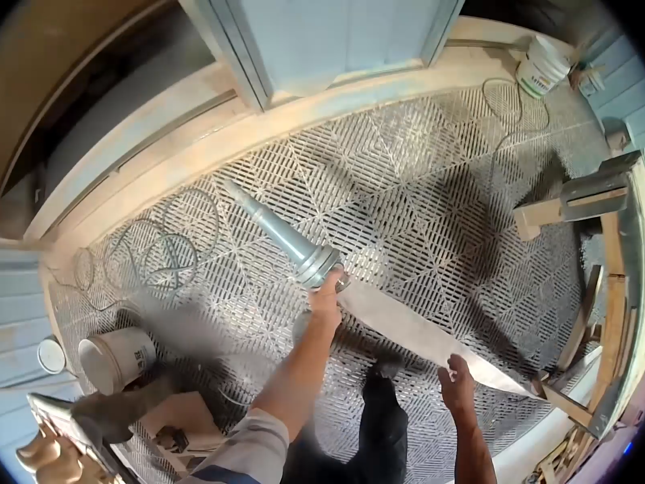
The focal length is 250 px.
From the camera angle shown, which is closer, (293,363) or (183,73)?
(293,363)

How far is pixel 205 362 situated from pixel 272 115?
4.024ft

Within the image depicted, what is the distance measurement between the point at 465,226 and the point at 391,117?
61.9cm

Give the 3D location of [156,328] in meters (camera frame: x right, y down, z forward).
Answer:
(-0.862, 0.455, 1.024)

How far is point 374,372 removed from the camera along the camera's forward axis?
3.042 ft

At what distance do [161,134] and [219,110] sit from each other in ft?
1.107

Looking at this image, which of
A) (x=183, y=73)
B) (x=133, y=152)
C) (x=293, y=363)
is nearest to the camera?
(x=293, y=363)

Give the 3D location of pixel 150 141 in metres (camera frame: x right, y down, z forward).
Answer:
(-0.849, -0.502, 0.935)

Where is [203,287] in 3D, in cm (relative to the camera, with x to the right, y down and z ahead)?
(-53.9, 20.9, 102.3)

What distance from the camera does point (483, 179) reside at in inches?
39.95

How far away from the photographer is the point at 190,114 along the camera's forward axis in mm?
920

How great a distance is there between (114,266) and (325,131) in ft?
4.425

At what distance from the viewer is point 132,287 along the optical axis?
1018 millimetres

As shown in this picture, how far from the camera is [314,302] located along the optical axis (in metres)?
0.480

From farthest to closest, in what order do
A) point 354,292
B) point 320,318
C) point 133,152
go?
point 133,152, point 354,292, point 320,318

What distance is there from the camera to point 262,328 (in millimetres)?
1023

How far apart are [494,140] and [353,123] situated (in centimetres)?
80.2

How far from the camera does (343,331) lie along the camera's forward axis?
3.309ft

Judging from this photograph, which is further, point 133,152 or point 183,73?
point 133,152

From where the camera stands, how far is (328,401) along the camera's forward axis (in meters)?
0.969

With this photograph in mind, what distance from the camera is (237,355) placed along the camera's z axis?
39.72 inches

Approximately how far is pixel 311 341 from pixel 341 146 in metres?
0.886

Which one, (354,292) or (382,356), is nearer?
(354,292)
